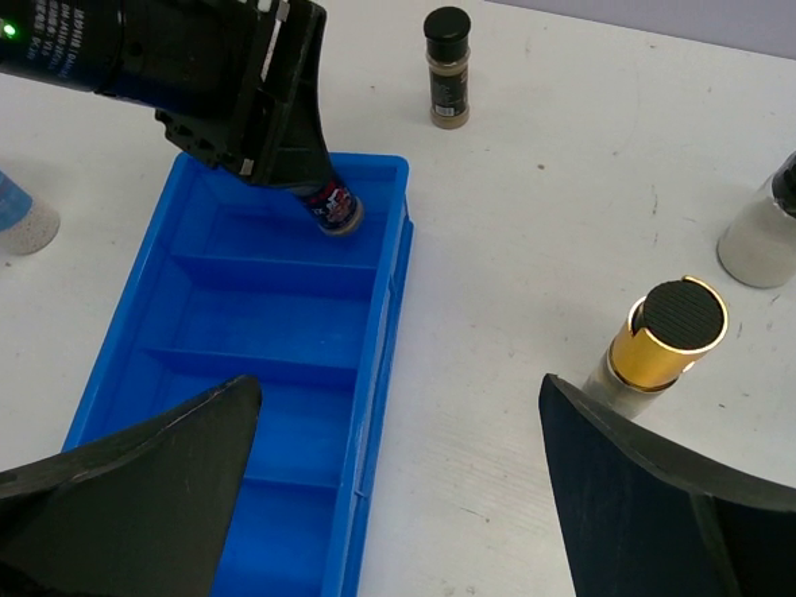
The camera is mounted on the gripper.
Find a gold-lidded bottle. Give the pixel, then the depth in cm.
Answer: column 667, row 337, 25.3cm
Point to a whitish black-capped bottle, then give the depth in cm.
Answer: column 781, row 224, 38.2cm
Give the pixel coordinates of a brown black-capped spice jar.
Answer: column 447, row 68
